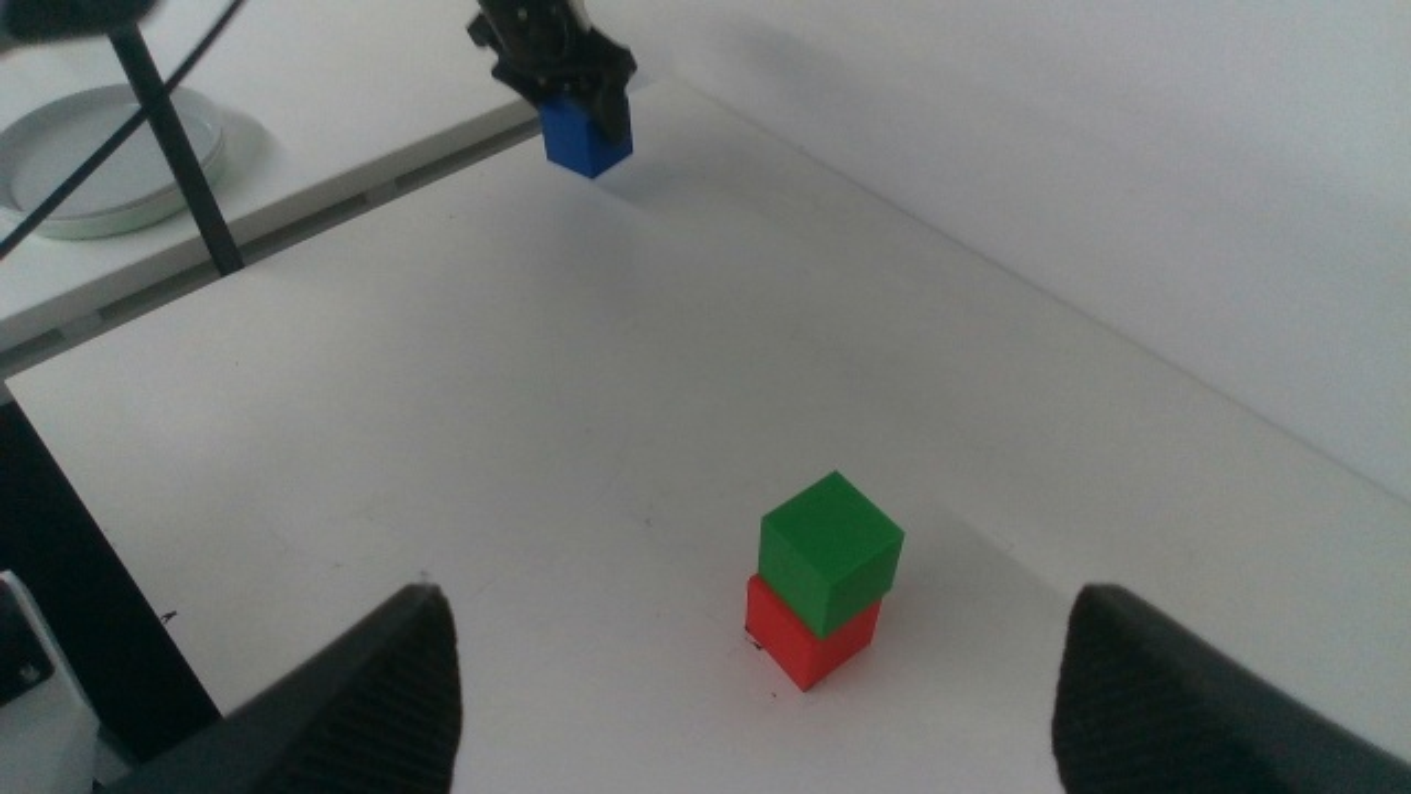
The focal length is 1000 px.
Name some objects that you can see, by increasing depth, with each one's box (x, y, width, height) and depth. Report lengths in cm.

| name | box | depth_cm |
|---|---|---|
| green cube | [758, 472, 146, 165] | 46.4 |
| red cube | [745, 576, 135, 114] | 51.2 |
| white round plate | [0, 86, 225, 152] | 78.3 |

